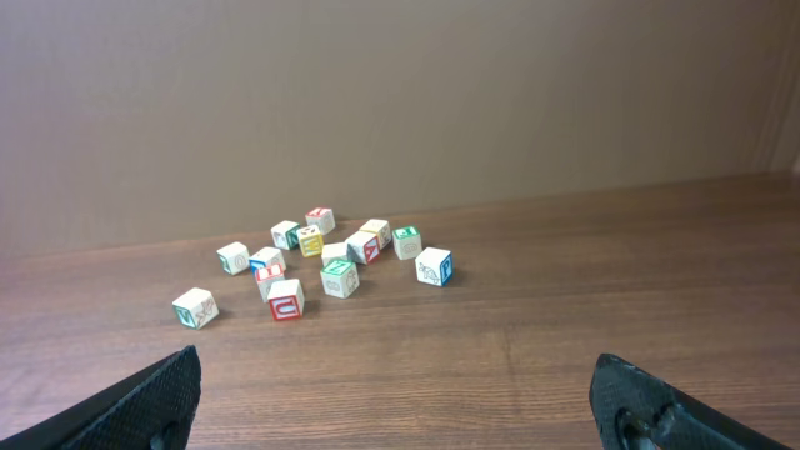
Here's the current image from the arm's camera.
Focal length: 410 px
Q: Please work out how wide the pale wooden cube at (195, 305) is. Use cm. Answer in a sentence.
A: The width of the pale wooden cube at (195, 305) is 4.2 centimeters.
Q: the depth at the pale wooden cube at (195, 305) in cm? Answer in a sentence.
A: The camera is separated from the pale wooden cube at (195, 305) by 43.3 centimeters.
